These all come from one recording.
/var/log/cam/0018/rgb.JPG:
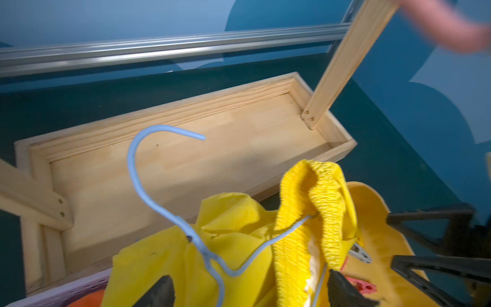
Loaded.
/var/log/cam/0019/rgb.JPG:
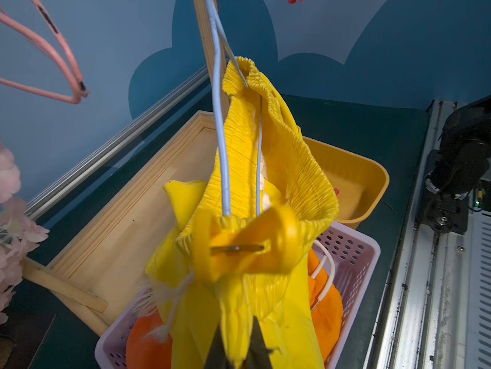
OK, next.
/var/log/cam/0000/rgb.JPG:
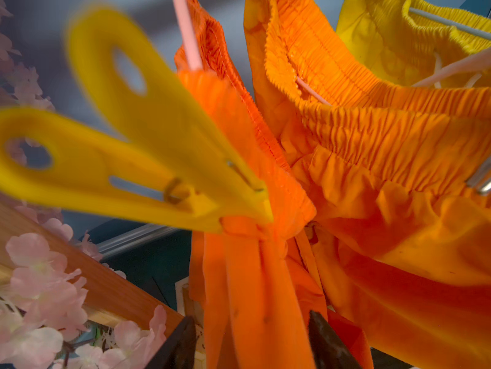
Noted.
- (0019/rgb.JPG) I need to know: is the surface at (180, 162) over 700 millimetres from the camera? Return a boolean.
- false
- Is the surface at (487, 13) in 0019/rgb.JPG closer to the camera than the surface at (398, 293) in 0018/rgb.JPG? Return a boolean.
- false
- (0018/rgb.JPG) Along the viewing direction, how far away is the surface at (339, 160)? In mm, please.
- 440 millimetres
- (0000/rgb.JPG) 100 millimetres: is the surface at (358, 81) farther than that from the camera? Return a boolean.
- true
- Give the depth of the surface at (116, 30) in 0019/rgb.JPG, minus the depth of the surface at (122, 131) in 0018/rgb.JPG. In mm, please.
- 192 millimetres
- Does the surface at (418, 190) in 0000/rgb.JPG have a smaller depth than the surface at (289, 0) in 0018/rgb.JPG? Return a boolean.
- true
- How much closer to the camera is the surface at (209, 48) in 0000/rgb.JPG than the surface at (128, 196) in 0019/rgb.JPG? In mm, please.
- 347 millimetres
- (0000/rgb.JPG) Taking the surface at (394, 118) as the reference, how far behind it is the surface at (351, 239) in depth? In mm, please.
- 52 millimetres
